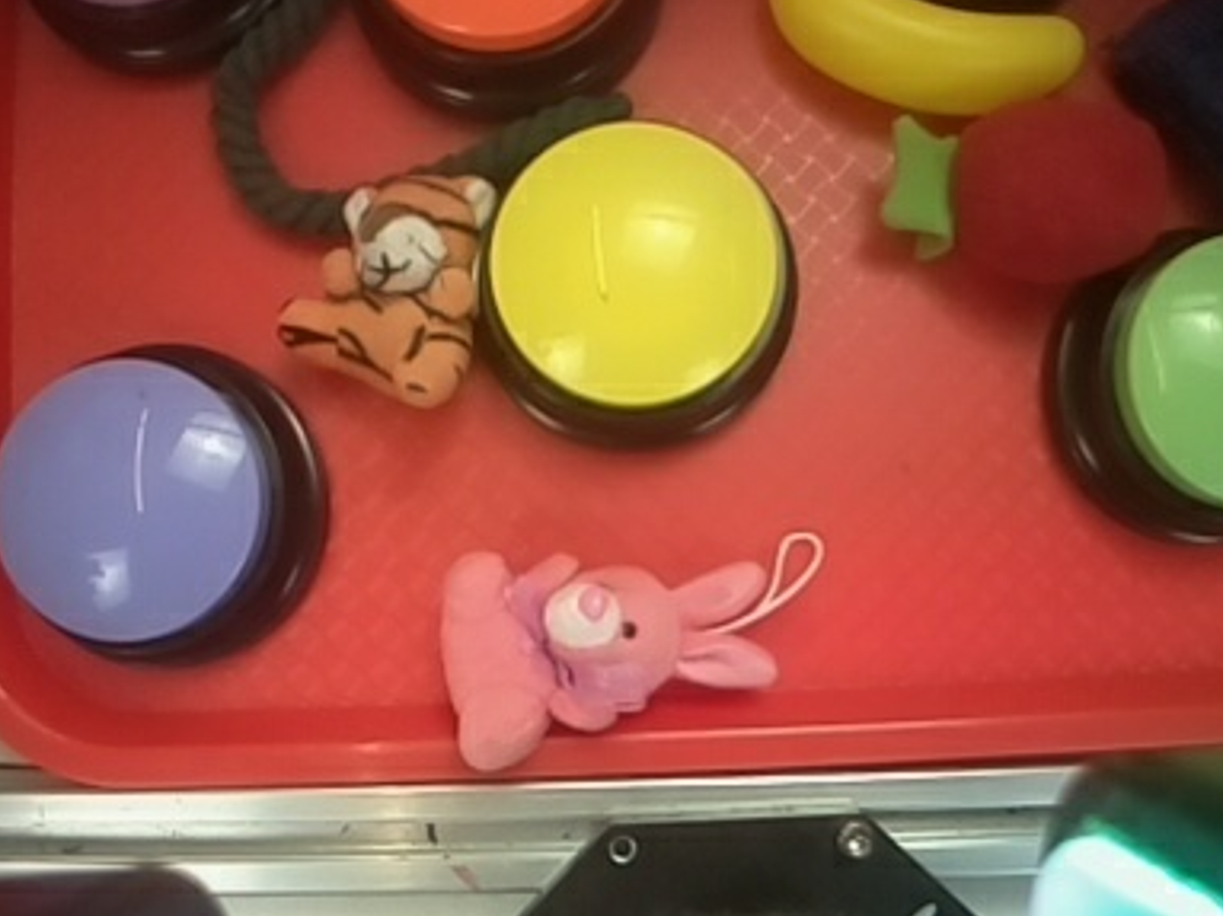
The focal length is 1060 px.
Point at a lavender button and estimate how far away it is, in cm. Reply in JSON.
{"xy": [142, 496], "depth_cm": 25.8}
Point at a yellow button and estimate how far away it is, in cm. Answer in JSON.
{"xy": [633, 269], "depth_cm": 26.0}
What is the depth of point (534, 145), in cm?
28.5
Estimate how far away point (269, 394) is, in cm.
28.3
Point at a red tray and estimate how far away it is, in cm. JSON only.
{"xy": [164, 729], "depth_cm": 28.4}
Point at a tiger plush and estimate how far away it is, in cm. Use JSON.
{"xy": [400, 285], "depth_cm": 26.3}
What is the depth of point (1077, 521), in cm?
29.5
